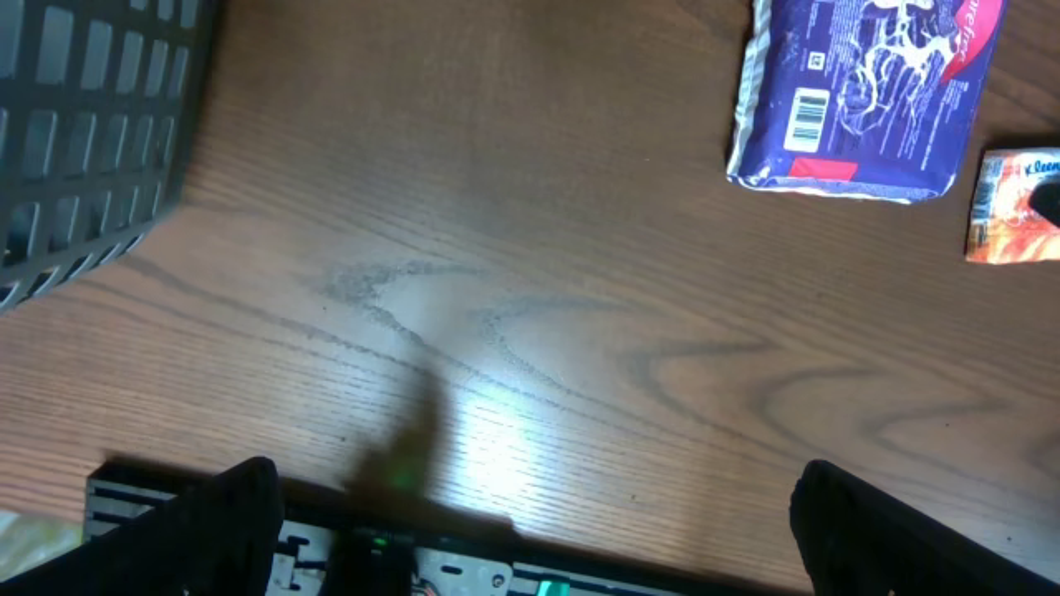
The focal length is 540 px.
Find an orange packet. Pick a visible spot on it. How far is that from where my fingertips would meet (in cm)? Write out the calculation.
Where the fingertips would meet: at (527, 489), depth: about 9.5 cm
Orange packet: at (1014, 237), depth: about 36.5 cm
Ahead = object depth - fingertip depth = 36.5 - 9.5 = 27.0 cm
Right of the fingertips: about 33.1 cm
Down from the fingertips: about -7.6 cm
Straight-line distance = sqrt(ahead^2 + right^2 + down^2) = sqrt(27.0^2 + 33.1^2 + (-7.6)^2) = 43.4 cm
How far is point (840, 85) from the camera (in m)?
0.301
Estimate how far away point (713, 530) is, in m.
0.432
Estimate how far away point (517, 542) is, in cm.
41.9
